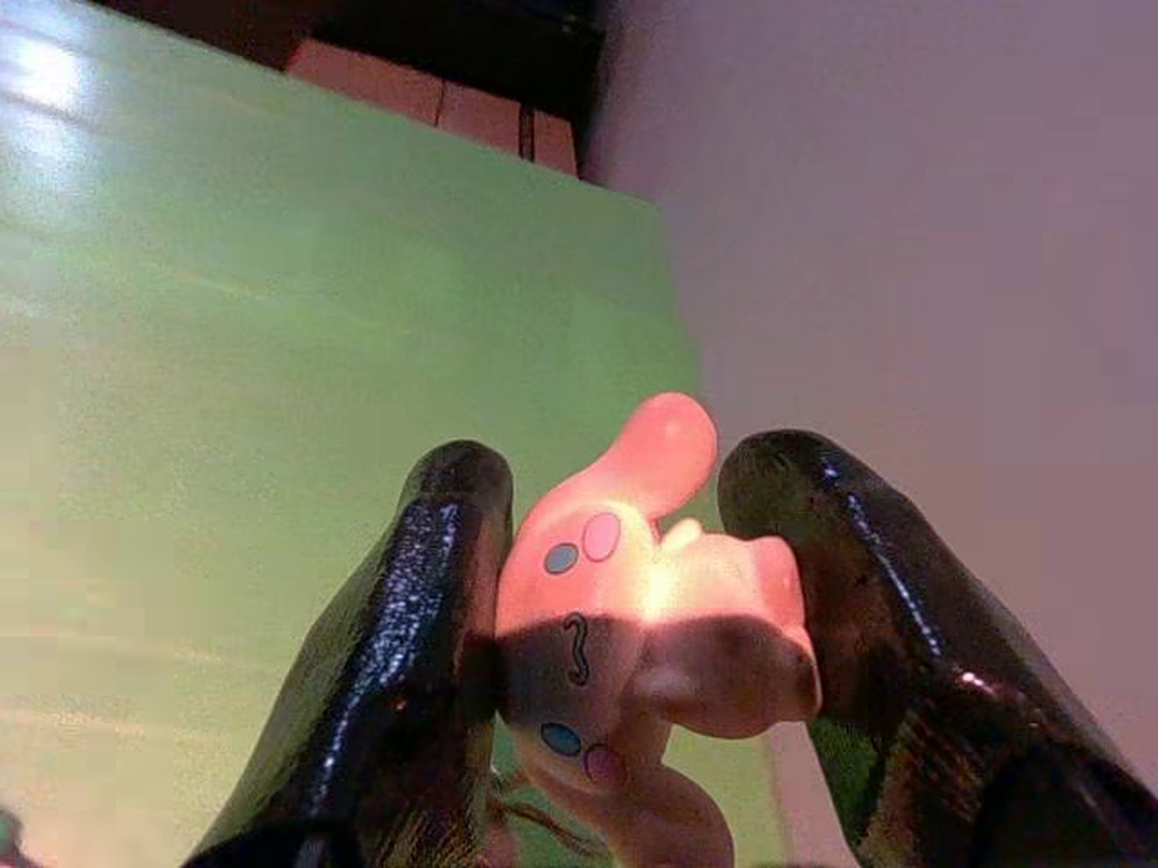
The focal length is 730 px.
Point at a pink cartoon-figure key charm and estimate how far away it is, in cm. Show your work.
Location: (634, 632)
Endpoints: (533, 780), (784, 543)
Size in the image = sqrt((784 - 533)**2 + (780 - 543)**2) = 345 px
True size ~ 3.8 cm
Depth = focal length * true size / size in the image = 730 * 3.8 / 345 = 8.0 cm
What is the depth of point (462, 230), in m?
0.46
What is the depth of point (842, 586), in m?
0.07
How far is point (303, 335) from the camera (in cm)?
34.8
